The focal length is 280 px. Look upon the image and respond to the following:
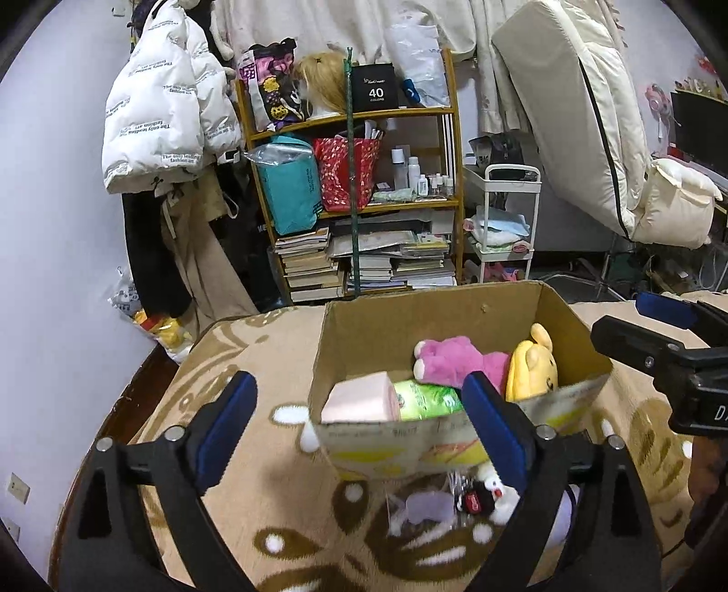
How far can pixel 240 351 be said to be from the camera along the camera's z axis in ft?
1.349

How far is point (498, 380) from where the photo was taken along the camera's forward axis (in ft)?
0.791

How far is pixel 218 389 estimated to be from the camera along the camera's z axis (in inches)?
13.17

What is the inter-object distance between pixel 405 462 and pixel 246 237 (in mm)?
1026

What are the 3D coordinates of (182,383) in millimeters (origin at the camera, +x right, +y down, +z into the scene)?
(-289, 141, 374)

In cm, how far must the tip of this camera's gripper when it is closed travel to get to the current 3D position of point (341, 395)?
10.5

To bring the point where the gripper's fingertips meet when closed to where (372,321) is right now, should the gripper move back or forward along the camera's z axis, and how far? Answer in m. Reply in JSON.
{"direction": "forward", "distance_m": 0.161}

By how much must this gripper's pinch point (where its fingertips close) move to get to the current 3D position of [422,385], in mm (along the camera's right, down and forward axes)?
(63, 54, 136)

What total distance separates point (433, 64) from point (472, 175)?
399mm

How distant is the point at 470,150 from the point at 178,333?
1339mm

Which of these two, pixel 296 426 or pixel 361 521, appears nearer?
pixel 361 521

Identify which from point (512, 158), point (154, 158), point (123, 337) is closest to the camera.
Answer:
point (154, 158)

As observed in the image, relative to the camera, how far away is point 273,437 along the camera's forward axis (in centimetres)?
27.0

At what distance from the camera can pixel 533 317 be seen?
0.288 m

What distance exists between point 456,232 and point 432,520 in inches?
37.08

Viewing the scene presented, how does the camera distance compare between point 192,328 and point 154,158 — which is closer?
point 154,158

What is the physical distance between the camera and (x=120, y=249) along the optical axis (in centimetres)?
77.5

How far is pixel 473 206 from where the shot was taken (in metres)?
0.943

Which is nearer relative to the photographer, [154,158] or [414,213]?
[154,158]

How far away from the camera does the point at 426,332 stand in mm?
299

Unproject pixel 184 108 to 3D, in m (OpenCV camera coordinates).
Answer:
(-0.442, -0.474, 0.484)

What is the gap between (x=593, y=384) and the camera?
152 millimetres

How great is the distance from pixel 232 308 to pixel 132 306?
0.404m

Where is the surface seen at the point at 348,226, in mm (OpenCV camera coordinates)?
(-41, -257, 1000)

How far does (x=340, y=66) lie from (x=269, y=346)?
0.857 m

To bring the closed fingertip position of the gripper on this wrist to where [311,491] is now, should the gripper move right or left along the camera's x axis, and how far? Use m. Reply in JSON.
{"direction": "left", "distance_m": 0.045}

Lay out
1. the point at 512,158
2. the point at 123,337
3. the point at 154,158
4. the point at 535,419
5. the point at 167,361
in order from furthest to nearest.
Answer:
1. the point at 167,361
2. the point at 123,337
3. the point at 512,158
4. the point at 154,158
5. the point at 535,419
